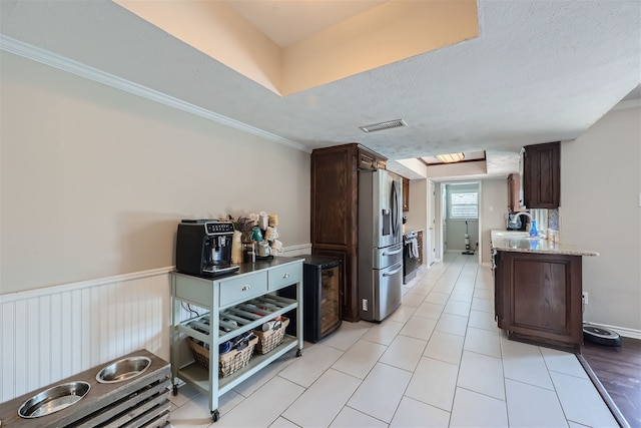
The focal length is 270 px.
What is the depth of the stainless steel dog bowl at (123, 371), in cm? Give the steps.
Opposite edges: (95, 378), (151, 361)
Actual size ≈ 35.3 cm
Apparent size = √((151 - 95)² + (378 - 361)²) = 59 px
Depth = focal length × actual size / apparent size = 270 × 35.3 / 59 = 161.5 cm
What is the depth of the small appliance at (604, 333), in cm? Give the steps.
Opposite edges: (583, 332), (620, 339)
Actual size ≈ 38.3 cm
Apparent size = √((620 - 583)² + (339 - 332)²) = 38 px
Depth = focal length × actual size / apparent size = 270 × 38.3 / 38 = 272.1 cm
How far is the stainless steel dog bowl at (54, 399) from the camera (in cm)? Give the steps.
Opposite edges: (18, 414), (90, 384)
Actual size ≈ 39.4 cm
Apparent size = √((90 - 18)² + (414 - 384)²) = 78 px
Depth = focal length × actual size / apparent size = 270 × 39.4 / 78 = 136.4 cm
